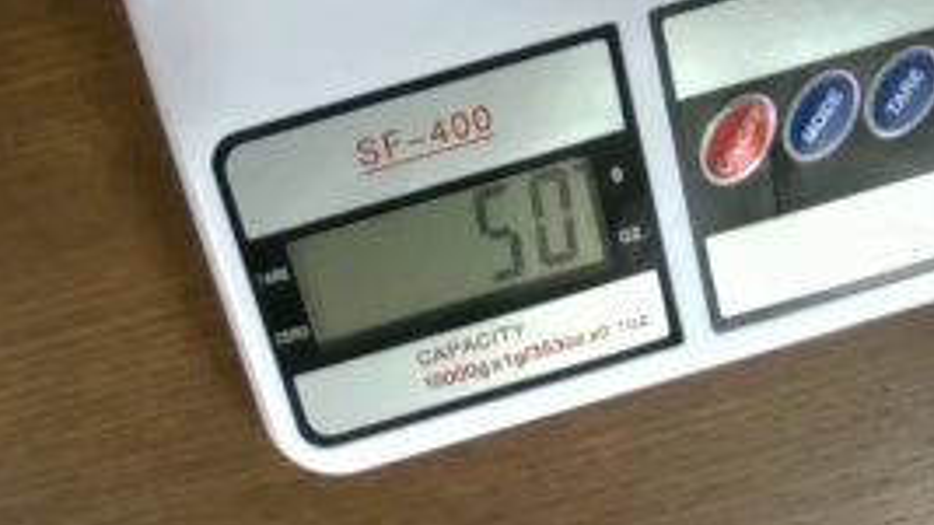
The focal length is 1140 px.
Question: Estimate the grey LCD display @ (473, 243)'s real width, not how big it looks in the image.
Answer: 17 mm.

